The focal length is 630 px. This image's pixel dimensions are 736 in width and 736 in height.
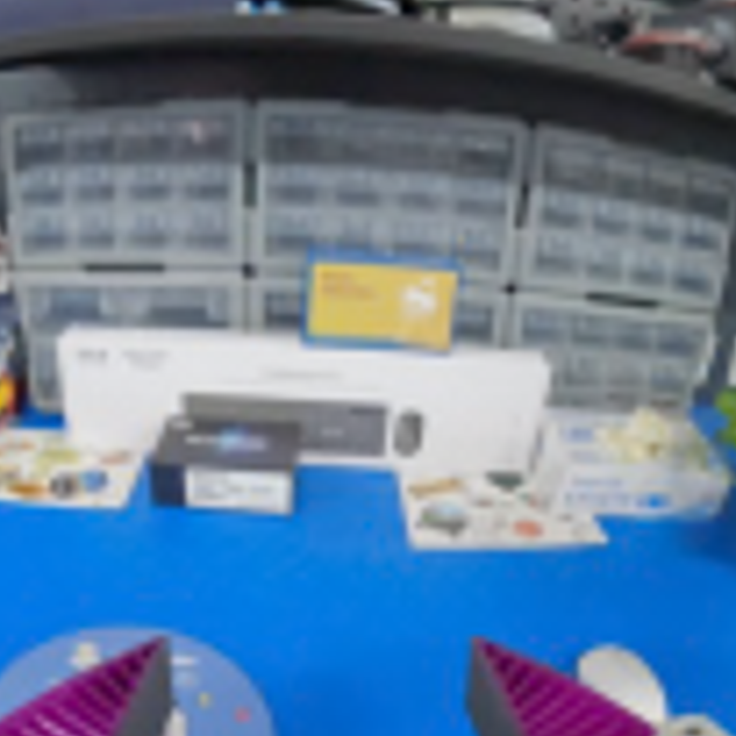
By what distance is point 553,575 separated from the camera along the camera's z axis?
1.787ft

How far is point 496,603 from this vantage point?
508 millimetres

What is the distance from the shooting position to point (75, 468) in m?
0.633

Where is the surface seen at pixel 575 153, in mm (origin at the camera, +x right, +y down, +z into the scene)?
(225, -230, 618)

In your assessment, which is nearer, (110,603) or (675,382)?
(110,603)

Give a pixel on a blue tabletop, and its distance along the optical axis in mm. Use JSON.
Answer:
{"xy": [332, 610], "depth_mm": 486}

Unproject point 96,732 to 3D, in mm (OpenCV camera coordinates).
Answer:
(-52, 71, 98)

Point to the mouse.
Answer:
(632, 696)

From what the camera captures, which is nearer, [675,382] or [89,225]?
[89,225]

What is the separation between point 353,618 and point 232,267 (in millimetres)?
384

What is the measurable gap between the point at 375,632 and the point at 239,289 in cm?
38.7

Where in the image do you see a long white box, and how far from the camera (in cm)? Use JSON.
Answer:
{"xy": [296, 396], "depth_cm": 65.0}

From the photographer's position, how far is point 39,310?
26.30 inches

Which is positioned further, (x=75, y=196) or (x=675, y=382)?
(x=675, y=382)

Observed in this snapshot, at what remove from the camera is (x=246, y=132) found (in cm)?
60.2

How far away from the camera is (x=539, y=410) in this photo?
0.668 metres

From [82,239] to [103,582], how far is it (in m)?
0.382

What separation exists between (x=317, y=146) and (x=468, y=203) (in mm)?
166

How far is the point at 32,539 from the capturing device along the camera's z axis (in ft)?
1.700

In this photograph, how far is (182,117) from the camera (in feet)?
1.940
